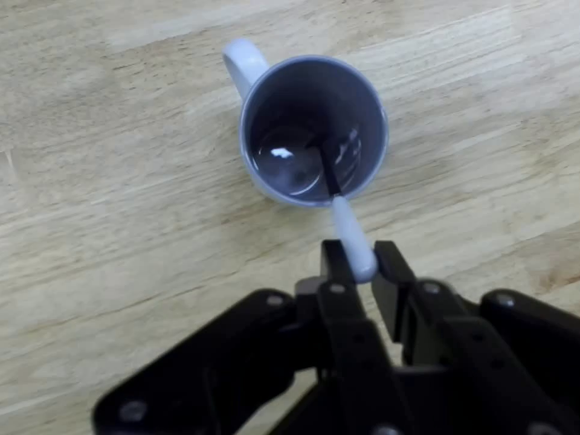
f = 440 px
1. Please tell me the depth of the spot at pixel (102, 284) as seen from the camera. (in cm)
About 35.4 cm from the camera.
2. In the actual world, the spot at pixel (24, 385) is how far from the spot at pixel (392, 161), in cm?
Just about 35.1 cm.
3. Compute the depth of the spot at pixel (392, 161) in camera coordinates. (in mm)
383 mm, roughly.
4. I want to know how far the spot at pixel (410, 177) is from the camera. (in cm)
It's 38.5 cm away.
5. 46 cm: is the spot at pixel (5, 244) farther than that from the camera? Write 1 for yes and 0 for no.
0
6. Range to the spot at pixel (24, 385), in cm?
Somewhere near 34.7 cm.
